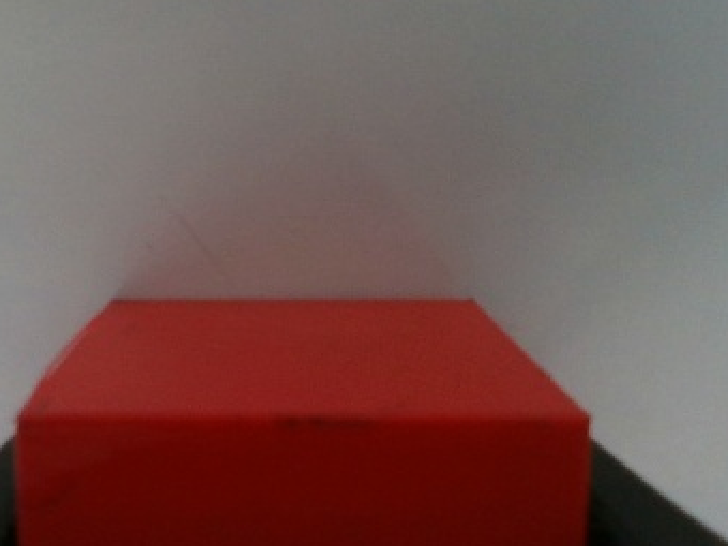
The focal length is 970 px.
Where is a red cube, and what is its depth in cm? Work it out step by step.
Location: (305, 461)
Edge pixels: (18, 473), (587, 473)
Span in the image = 587 - 18 = 569 px
Actual span: about 4.9 cm
Distance = focal length * actual span / span in the image = 970 * 4.9 / 569 = 8.4 cm
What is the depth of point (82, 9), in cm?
11.9
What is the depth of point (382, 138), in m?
0.124
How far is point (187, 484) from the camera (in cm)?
8.4
